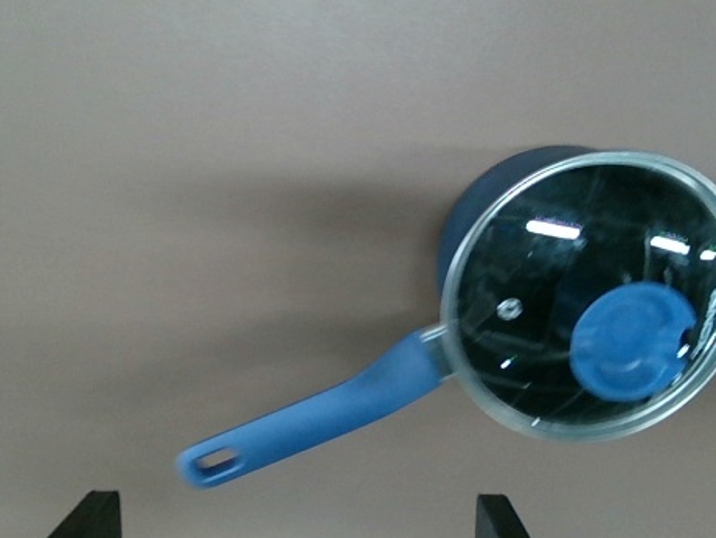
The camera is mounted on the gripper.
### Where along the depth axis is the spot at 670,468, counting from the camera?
The depth is 18.7 inches.

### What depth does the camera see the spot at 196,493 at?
Depth: 18.6 inches.

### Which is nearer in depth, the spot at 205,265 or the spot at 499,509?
The spot at 499,509 is the nearer one.

